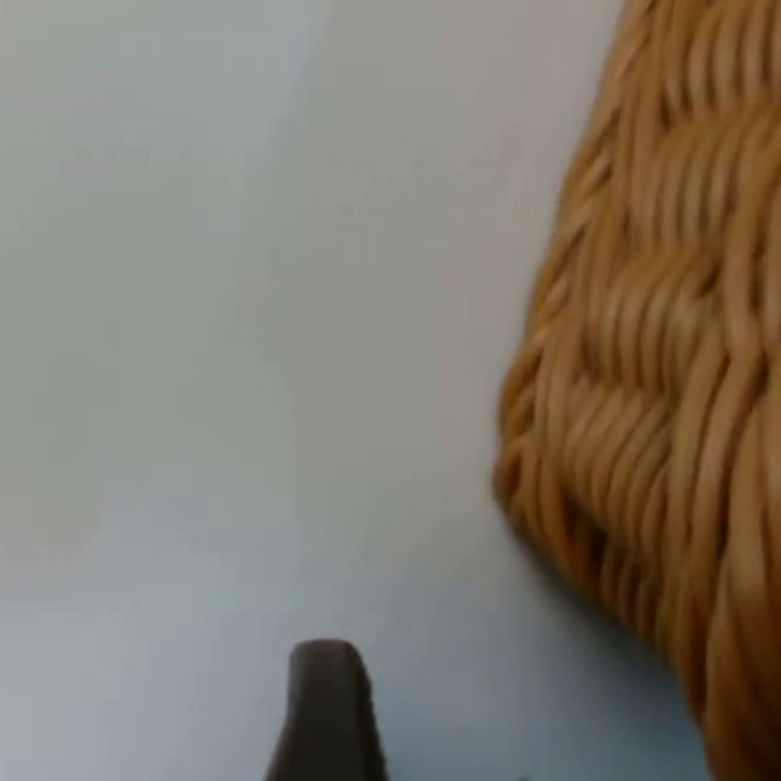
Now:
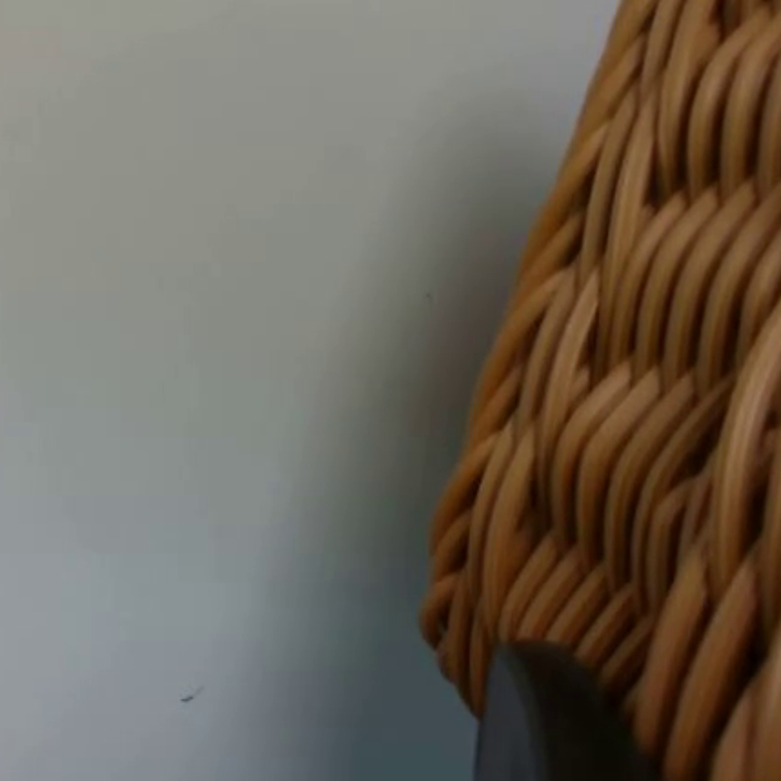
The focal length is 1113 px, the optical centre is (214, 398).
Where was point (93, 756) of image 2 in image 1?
out of view
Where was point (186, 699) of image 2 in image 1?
[527, 778]
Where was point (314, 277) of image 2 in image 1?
[530, 281]
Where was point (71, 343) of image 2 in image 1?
[283, 477]
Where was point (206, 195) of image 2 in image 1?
[379, 253]
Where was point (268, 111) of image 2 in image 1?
[420, 126]
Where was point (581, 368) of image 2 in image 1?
moved
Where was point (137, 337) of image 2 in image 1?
[351, 439]
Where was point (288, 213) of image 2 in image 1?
[479, 226]
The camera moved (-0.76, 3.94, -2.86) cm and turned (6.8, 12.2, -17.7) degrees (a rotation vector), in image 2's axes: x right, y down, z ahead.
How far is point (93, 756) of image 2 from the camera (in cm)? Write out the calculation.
In image 1: out of view, so can't triangulate
Depth by eye ≈ 21.8 cm
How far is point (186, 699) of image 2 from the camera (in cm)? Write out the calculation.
In image 1: (527, 778)
Lens distortion: small
Without the rotation = (527, 778) rotated by (-6.8, -12.2, 17.7) degrees = (143, 963)
Disparity in y = 963 - 699 = 264 px
Pixels from centre = 963 - 398 = 565 px
Depth = (focal length * move down - pixels from centre * move ahead) / disparity = (1113 * 3.94 - 565 * (-2.86)) / 264 = (4385.22 - (-1615.9)) / 264 = 6001.12 / 264 = 22.7 cm
